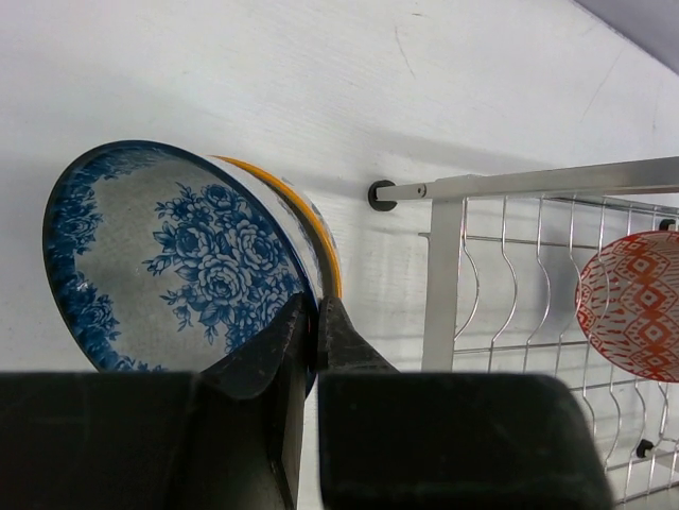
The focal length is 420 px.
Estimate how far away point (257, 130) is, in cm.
27.3
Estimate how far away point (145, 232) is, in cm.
16.8
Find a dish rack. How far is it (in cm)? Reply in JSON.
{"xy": [512, 238], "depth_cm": 37.5}
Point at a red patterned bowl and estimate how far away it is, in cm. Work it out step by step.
Position in the image: (628, 289)
Edge pixels: (627, 237), (627, 370)
Apparent size = 370 - 237 = 133 px
True size: about 10.8 cm
Depth = focal length * true size / apparent size = 420 * 10.8 / 133 = 34.1 cm
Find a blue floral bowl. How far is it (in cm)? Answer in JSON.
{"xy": [175, 257], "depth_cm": 17.4}
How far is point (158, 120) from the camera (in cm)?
24.9
